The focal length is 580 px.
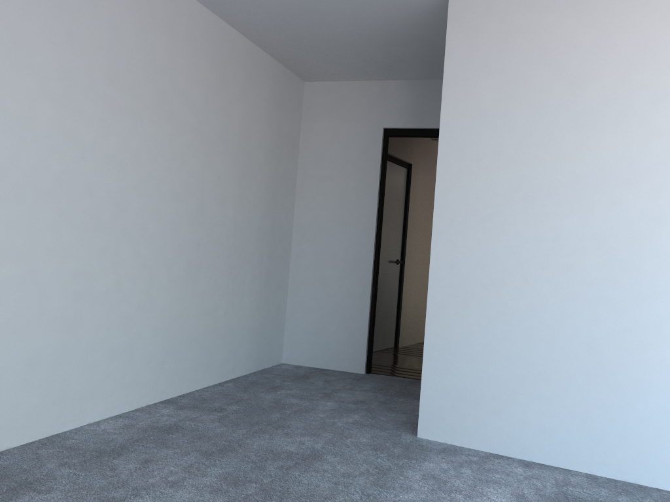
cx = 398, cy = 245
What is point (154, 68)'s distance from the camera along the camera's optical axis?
3.29 metres

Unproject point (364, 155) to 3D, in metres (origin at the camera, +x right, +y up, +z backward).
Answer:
(-0.29, 0.77, -4.94)

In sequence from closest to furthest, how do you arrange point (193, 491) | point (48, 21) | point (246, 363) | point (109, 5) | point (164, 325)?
point (193, 491), point (48, 21), point (109, 5), point (164, 325), point (246, 363)

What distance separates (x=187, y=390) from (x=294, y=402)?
72cm

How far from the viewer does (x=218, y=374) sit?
410 cm

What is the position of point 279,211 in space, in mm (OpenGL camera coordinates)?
(-995, 284, -4828)

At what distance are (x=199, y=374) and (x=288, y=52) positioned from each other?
2.46m

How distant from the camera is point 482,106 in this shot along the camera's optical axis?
3134 mm

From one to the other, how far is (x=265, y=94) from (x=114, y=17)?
5.16ft

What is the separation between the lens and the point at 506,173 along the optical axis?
306 cm

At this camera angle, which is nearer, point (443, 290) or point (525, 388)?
point (525, 388)

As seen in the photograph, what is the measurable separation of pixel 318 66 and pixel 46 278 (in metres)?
2.76

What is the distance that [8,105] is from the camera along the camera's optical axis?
245cm

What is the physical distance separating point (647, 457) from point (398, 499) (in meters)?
1.22

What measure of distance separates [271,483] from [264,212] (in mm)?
2577

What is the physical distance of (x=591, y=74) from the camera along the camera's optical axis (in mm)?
2901

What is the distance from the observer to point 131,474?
93.4 inches

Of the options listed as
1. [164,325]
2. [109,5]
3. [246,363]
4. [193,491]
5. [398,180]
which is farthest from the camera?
[398,180]

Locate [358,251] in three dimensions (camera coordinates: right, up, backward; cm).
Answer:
(-34, -6, -491)

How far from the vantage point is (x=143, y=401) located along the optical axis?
3372mm

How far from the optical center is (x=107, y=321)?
306 centimetres

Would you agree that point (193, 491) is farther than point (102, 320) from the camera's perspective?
No

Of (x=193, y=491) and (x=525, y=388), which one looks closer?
(x=193, y=491)
